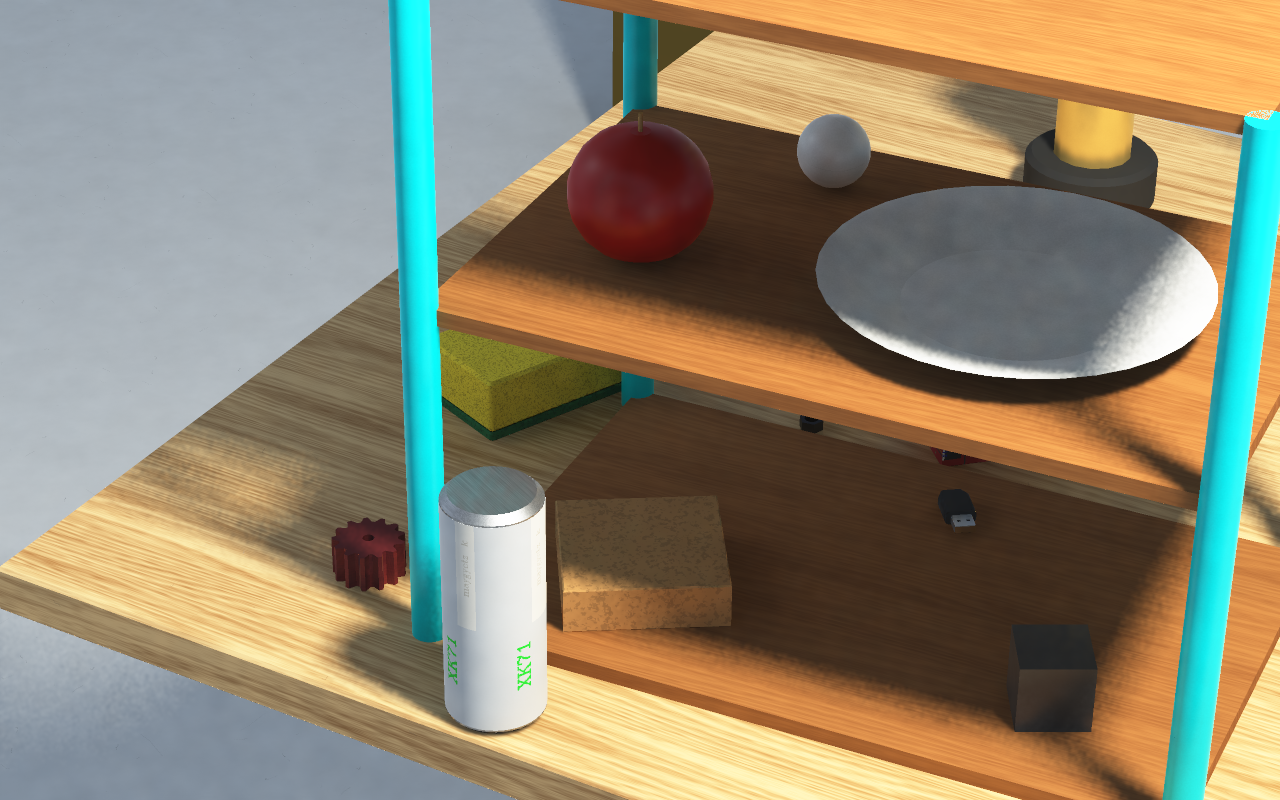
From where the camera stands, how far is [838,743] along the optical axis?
1563mm

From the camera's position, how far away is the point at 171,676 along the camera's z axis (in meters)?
3.108

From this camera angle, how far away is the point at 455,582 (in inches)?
60.13

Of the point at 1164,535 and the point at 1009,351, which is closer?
the point at 1009,351

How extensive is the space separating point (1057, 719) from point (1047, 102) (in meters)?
0.765

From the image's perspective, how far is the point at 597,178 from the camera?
5.080ft

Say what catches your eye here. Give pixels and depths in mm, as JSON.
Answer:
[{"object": "box", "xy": [642, 564], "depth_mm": 1641}, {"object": "can", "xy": [493, 598], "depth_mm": 1524}]

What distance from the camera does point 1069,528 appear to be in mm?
1723

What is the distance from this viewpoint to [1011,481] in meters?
1.782

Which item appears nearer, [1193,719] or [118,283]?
[1193,719]

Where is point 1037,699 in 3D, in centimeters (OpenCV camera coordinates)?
(20.1, 15.2, 155.1)

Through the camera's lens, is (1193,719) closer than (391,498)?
Yes

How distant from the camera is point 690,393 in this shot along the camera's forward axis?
6.116 ft

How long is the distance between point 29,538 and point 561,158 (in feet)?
4.495

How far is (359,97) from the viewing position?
4274 millimetres

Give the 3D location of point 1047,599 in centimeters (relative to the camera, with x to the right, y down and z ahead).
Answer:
(22.1, 10.8, 166.3)

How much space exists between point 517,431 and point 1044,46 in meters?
0.556

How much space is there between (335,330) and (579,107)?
7.725ft
